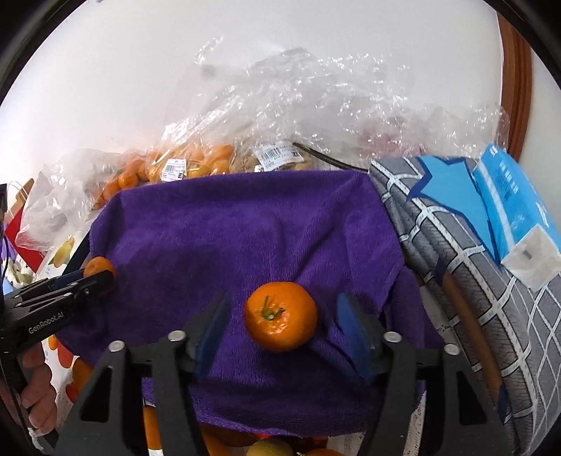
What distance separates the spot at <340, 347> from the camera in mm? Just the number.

118

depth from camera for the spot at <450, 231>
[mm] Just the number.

118

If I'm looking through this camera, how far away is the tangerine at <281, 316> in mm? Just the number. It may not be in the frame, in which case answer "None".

105

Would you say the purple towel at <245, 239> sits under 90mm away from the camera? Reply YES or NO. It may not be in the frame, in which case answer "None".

NO

